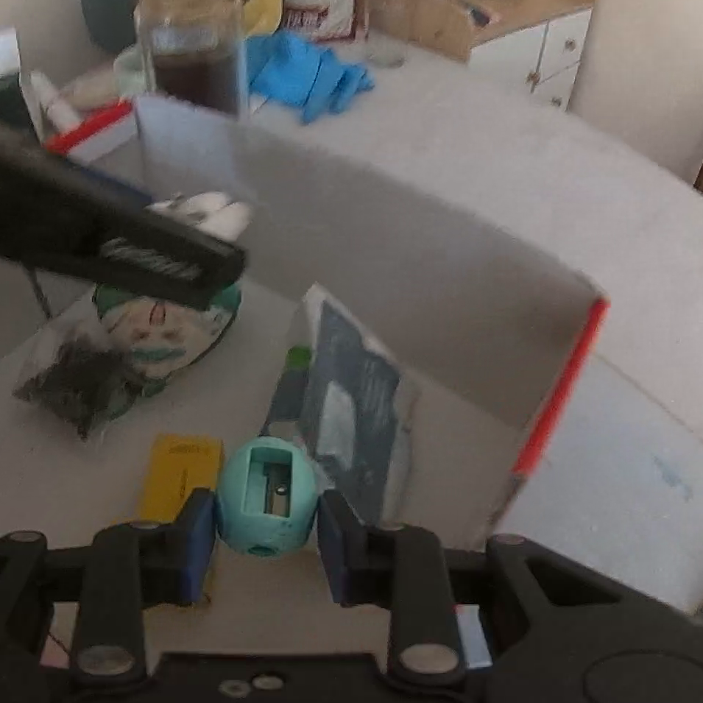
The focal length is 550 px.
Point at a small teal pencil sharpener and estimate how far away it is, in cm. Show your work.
Position in the image: (266, 491)
Opposite edges: (268, 438), (268, 556)
Size in pixels = 556 - 438 = 118 px
True size ≈ 3.0 cm
Depth = focal length · true size / size in pixels = 550 · 3.0 / 118 = 14.0 cm
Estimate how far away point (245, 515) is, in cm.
12.9
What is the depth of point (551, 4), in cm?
70.3
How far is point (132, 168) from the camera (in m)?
0.32
